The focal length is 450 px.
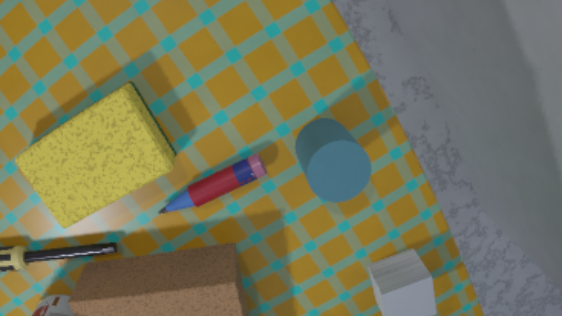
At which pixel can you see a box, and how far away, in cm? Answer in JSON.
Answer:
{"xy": [158, 313], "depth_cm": 30.2}

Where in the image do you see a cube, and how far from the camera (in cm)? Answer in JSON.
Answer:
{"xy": [403, 289], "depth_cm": 33.4}

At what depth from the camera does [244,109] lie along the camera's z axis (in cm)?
31.5

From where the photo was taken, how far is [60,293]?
351 mm

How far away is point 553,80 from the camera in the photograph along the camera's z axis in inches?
21.64

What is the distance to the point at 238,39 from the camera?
29.8 cm

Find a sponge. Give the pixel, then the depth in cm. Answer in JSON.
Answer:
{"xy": [98, 157], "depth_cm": 28.4}

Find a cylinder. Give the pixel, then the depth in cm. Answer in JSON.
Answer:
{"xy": [333, 160], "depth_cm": 27.9}

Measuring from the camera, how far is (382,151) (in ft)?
1.109

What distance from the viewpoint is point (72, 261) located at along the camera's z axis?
0.341 m

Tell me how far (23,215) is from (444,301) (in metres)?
0.387

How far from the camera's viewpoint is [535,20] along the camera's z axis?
0.513 metres

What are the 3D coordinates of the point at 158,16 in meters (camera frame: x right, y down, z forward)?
(-0.081, -0.096, 0.286)

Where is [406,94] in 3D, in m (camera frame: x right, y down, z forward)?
(0.332, -0.169, 1.154)

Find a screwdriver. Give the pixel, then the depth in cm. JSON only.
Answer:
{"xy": [20, 256], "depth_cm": 31.6}

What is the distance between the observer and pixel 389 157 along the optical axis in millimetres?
341

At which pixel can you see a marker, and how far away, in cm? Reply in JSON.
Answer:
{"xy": [219, 183], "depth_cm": 31.4}
